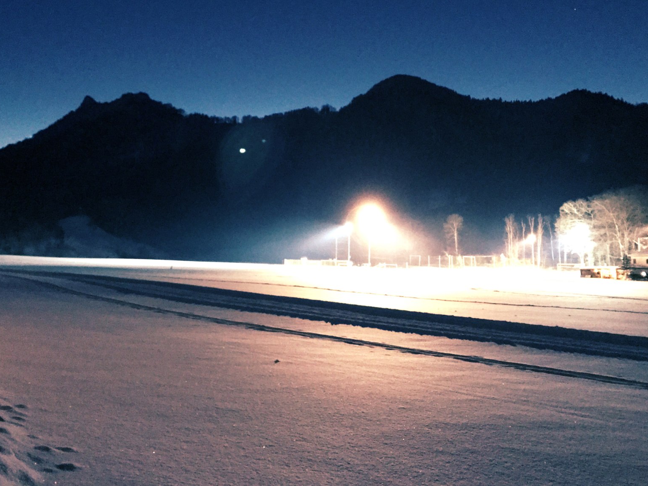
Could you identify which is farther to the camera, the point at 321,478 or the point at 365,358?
the point at 365,358

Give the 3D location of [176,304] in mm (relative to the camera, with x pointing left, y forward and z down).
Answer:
(4751, 15987, 1990)

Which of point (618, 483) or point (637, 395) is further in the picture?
point (637, 395)

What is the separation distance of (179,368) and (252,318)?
5908 mm

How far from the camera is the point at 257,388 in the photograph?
6.06 meters

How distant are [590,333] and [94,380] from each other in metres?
9.34

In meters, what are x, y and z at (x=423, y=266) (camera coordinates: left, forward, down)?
(-15.90, 80.20, 3.80)

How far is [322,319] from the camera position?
41.8 ft

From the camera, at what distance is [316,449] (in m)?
4.11

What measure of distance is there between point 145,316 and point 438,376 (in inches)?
346

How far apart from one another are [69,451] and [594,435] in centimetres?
452

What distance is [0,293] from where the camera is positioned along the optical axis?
59.8 feet

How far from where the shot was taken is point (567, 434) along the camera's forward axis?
4575mm

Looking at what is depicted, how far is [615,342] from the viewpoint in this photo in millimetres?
9819

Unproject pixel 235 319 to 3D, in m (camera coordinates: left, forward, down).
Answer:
(2.27, 12.68, 1.95)

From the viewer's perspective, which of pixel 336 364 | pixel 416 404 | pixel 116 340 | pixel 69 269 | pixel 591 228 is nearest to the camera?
pixel 416 404

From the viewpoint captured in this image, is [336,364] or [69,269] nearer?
[336,364]

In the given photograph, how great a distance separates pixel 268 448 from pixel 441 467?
4.57ft

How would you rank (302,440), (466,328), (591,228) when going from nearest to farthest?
(302,440), (466,328), (591,228)

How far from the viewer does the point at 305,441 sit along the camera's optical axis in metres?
4.28

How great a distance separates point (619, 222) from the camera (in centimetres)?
5342

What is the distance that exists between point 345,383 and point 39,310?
1083 cm

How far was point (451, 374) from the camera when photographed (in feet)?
22.8
